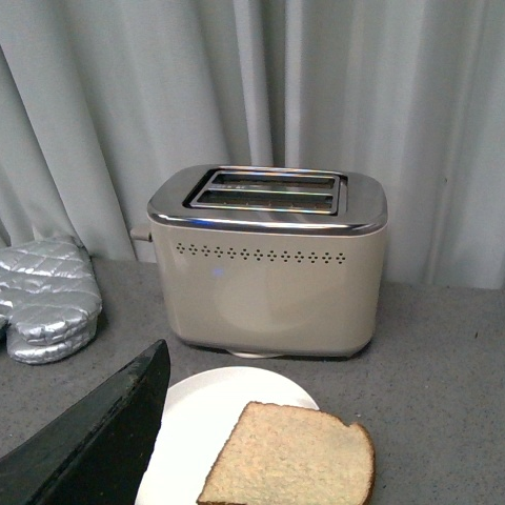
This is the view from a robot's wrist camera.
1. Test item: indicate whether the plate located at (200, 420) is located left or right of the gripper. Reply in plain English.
Left!
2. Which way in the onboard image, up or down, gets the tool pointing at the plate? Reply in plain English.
Go down to aim at the plate.
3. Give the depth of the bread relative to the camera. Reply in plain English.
Looks like 14.0 inches.
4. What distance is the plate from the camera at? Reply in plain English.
I'd say 16.5 inches.
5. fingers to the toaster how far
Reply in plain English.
About 12.6 inches straight-line.
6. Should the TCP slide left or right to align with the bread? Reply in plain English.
Left, I think.
